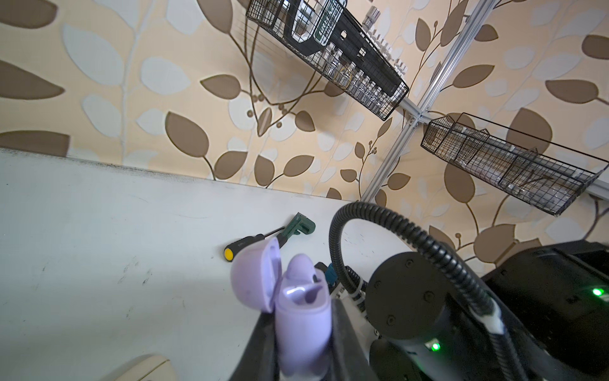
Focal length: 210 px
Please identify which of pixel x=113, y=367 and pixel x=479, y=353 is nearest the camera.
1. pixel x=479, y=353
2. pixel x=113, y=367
1
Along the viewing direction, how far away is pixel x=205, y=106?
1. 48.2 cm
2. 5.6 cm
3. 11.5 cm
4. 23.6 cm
1
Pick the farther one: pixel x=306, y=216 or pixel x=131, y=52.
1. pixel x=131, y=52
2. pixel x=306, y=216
2
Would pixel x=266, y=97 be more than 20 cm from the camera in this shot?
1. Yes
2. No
1
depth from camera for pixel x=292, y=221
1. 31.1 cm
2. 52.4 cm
2
